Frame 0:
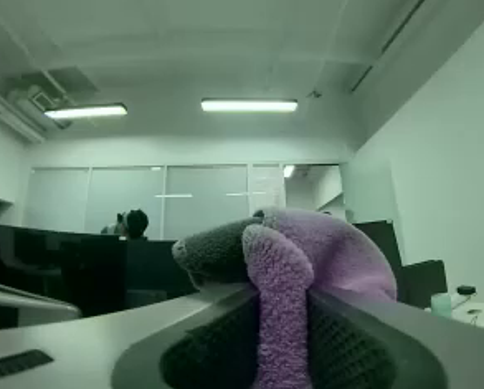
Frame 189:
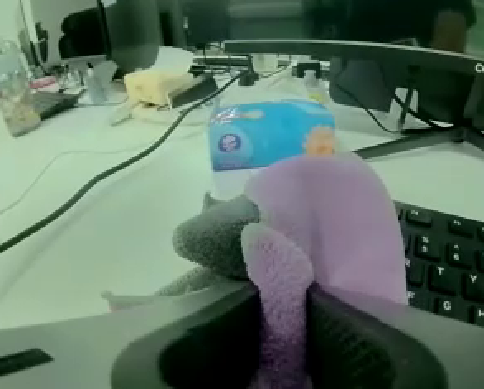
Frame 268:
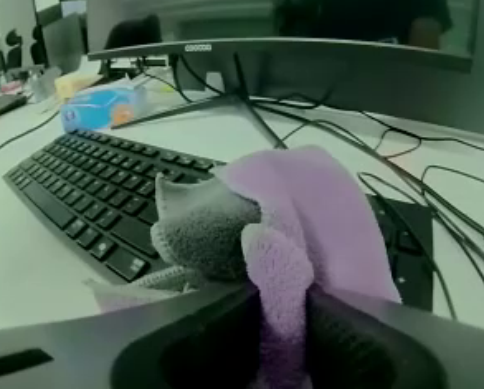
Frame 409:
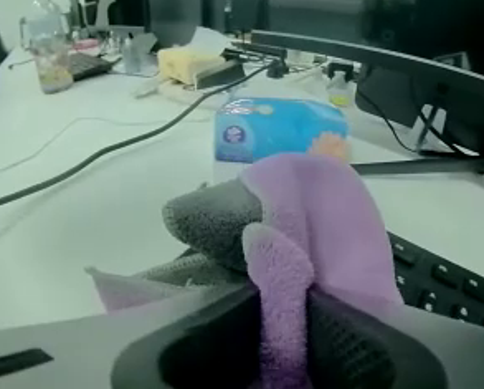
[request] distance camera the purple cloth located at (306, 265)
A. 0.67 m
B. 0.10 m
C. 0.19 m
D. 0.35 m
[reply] B
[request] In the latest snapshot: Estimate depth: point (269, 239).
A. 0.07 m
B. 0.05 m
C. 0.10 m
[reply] C
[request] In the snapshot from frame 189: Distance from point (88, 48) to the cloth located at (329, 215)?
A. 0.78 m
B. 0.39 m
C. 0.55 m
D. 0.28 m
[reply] A
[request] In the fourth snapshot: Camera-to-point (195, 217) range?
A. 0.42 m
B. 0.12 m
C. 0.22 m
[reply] B
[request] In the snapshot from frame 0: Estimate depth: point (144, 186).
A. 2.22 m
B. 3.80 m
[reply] B
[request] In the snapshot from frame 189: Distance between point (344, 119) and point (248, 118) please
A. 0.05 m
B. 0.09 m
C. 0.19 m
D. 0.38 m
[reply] C
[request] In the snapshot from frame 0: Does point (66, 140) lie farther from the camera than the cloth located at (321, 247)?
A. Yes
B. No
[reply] A
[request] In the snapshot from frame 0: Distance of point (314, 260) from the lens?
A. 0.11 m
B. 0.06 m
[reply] A
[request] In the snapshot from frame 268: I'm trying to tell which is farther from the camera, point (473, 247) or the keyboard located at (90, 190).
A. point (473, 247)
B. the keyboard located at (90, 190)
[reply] B
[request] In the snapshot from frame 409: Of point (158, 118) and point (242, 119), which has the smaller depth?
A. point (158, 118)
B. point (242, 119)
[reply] B
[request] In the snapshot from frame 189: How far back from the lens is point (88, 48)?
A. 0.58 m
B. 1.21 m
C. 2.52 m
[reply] A
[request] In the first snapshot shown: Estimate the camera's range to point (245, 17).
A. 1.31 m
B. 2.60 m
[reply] B
